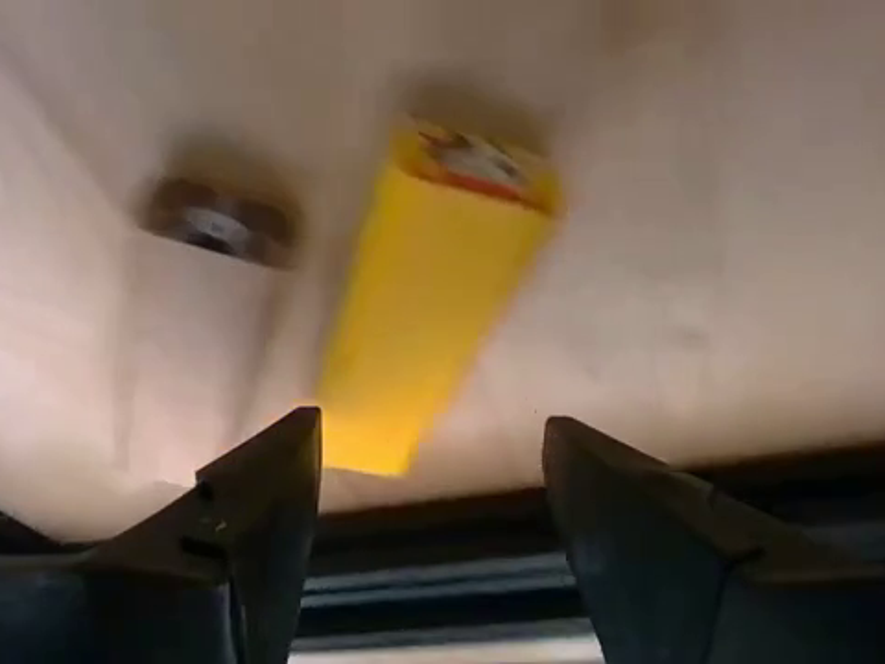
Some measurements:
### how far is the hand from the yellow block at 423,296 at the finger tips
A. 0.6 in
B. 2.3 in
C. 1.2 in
C.

